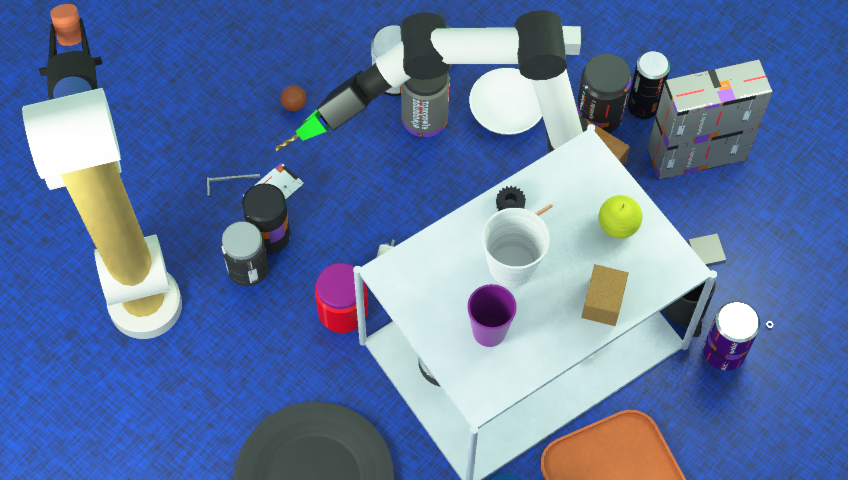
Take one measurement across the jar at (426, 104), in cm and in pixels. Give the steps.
Actual size ≈ 7.5 cm
Edge pixels: (401, 104), (448, 104)
Size in the image = 448 − 401 = 47 px
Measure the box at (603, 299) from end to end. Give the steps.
Actual size ≈ 7.4 cm
Edge pixels: (598, 321), (611, 268)
Size in the image = √((611 − 598)² + (321 − 268)²) = 55 px
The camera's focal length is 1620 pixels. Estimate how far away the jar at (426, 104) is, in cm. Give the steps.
Depth = focal length × actual size ÷ size in the image = 1620 × 7.5 ÷ 47 = 258.5 cm
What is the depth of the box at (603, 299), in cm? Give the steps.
Depth = focal length × actual size ÷ size in the image = 1620 × 7.4 ÷ 55 = 218.0 cm
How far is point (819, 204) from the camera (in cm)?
260.7
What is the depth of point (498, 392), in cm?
218.0
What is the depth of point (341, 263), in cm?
244.5
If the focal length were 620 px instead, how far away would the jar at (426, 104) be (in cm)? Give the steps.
Depth = focal length × actual size ÷ size in the image = 620 × 7.5 ÷ 47 = 98.9 cm
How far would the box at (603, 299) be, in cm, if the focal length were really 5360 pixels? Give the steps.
Depth = focal length × actual size ÷ size in the image = 5360 × 7.4 ÷ 55 = 721.2 cm
